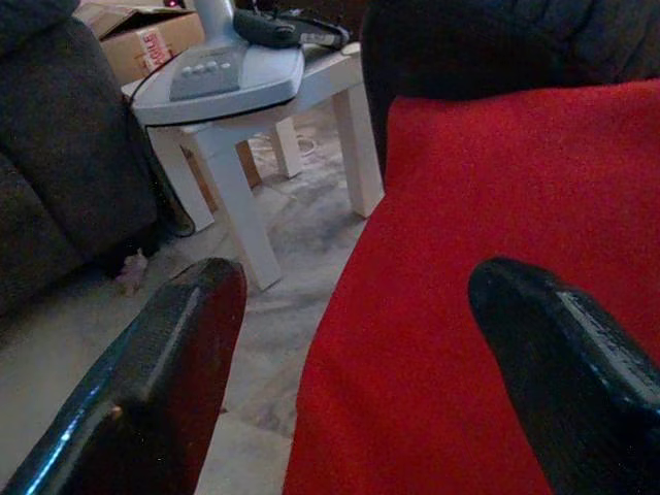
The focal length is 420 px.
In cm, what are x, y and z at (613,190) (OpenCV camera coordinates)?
(13.8, -2.8, 20.3)

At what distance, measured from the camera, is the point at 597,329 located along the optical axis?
0.210ft

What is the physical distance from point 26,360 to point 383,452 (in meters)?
0.774

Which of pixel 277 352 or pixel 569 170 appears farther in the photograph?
pixel 277 352

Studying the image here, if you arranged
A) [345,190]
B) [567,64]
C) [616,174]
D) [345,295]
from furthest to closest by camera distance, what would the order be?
[345,190] > [345,295] > [567,64] > [616,174]

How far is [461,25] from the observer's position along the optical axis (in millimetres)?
274

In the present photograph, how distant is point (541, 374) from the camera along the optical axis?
7.2 cm

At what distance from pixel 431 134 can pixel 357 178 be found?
544mm

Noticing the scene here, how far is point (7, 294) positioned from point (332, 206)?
638mm

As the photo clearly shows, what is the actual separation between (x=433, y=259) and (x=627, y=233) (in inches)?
4.20

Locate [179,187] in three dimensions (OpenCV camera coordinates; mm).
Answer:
(-318, -125, 856)

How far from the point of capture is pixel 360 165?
2.671 ft

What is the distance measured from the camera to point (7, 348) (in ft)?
2.566

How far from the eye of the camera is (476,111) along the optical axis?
280mm

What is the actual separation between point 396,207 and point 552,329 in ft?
0.820

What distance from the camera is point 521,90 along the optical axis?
0.917 feet

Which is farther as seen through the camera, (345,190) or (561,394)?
(345,190)

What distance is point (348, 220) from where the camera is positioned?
0.892 meters

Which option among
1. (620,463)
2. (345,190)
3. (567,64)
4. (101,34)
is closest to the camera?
(620,463)

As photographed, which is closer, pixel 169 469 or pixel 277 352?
pixel 169 469

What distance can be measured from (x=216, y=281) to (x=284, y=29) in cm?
58.7

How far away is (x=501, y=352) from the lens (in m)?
0.088

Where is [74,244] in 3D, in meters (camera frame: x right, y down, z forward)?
(-0.488, -0.005, 0.776)
